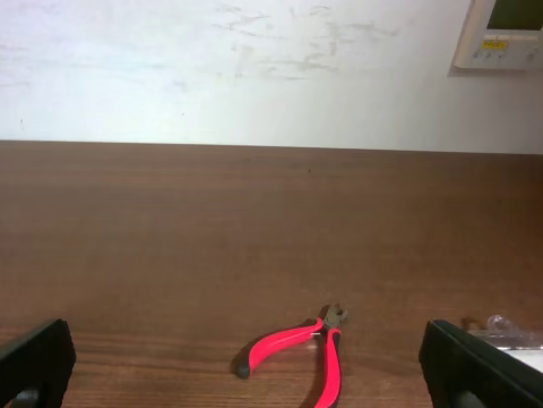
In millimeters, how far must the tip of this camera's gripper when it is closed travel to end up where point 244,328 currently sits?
223

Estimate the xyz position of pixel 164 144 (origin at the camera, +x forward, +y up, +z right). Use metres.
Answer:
(0.614, 0.101, -0.183)

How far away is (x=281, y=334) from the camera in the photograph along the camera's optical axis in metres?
0.29

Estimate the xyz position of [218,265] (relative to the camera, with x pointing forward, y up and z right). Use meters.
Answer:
(0.369, -0.062, -0.054)

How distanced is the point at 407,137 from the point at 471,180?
125 millimetres

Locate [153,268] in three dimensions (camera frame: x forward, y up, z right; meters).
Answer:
(0.357, -0.063, -0.118)

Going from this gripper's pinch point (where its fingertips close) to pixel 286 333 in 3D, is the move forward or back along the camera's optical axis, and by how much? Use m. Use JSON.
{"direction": "forward", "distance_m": 0.198}

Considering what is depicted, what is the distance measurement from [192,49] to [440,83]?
1.285 feet

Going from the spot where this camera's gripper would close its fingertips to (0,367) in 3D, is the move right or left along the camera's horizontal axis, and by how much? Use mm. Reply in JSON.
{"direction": "left", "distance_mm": 44}

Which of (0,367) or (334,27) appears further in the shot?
(334,27)

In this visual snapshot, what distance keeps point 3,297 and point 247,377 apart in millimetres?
229

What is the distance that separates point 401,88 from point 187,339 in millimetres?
505

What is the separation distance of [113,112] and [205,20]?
20.9 cm

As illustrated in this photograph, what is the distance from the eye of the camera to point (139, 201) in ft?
1.50

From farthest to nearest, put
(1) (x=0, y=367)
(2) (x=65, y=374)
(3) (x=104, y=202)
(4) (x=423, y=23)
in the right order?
(4) (x=423, y=23), (3) (x=104, y=202), (2) (x=65, y=374), (1) (x=0, y=367)

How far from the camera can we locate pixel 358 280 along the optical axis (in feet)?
1.20

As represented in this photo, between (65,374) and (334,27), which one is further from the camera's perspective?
(334,27)

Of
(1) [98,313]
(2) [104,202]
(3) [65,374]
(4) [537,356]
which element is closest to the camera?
(3) [65,374]

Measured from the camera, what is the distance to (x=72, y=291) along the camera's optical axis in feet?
1.05

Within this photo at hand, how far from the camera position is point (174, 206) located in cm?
45.2

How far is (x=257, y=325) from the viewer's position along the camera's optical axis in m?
0.31

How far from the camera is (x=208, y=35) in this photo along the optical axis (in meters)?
0.55

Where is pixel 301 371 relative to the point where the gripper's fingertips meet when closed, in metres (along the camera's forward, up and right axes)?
(0.183, -0.091, 0.029)

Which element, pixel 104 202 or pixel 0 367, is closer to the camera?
pixel 0 367

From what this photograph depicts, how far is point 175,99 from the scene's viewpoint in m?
0.59

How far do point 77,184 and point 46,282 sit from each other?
0.637ft

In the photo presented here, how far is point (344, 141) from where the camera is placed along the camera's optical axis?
64.2cm
